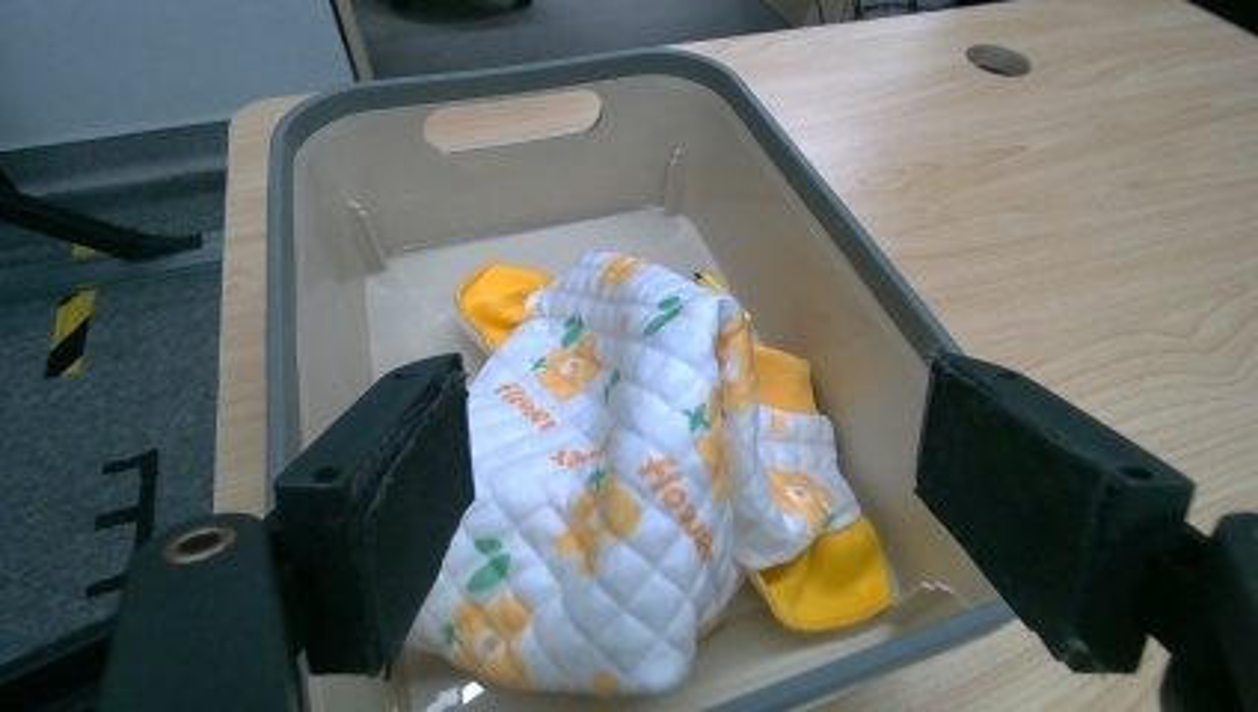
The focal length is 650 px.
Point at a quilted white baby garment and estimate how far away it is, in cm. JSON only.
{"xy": [657, 488], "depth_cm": 15.8}
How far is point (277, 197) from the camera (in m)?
0.222
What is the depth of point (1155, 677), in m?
0.224
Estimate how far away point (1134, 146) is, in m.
0.427
